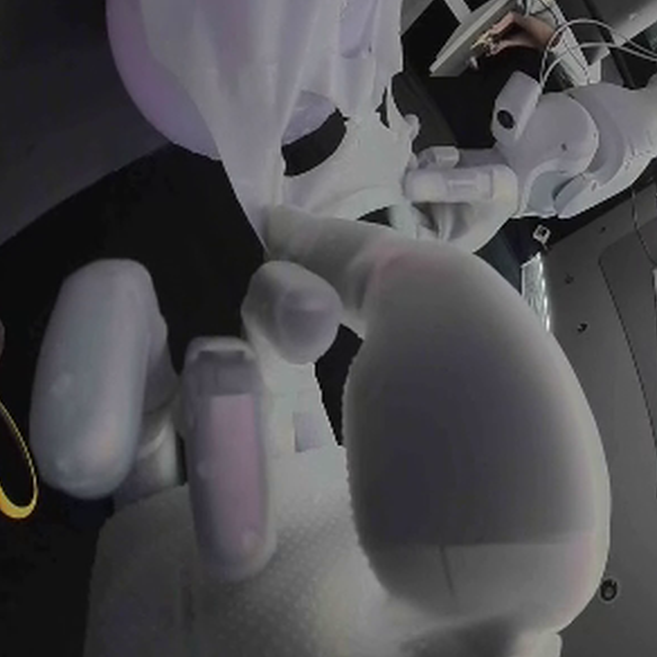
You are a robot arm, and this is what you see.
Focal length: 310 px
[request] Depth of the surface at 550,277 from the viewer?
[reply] ~230.1 centimeters
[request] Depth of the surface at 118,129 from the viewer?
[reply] ~23.9 centimeters
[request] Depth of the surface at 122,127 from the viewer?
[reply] ~24.1 centimeters
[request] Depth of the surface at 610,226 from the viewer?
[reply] ~191.4 centimeters
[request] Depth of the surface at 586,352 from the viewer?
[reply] ~159.9 centimeters
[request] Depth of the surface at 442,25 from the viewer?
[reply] ~179.8 centimeters
